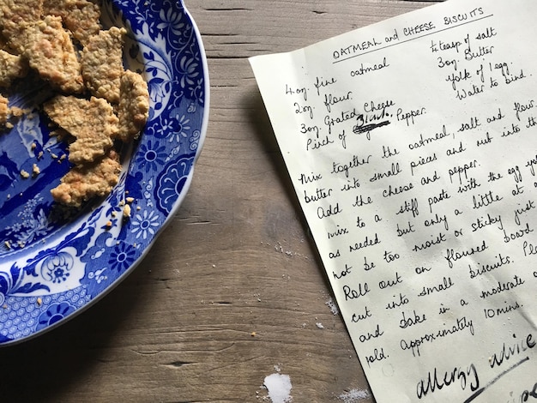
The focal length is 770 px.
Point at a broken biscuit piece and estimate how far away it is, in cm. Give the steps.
Pixel: (53, 54)
Opposite edges: (37, 21), (74, 93)
Apparent size = √((74 - 37)² + (93 - 21)²) = 81 px
Actual size ≈ 5.0 cm
Depth = focal length · actual size / apparent size = 770 · 5.0 / 81 = 47.5 cm
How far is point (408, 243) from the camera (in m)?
0.491
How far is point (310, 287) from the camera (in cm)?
48.9
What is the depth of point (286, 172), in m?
0.504
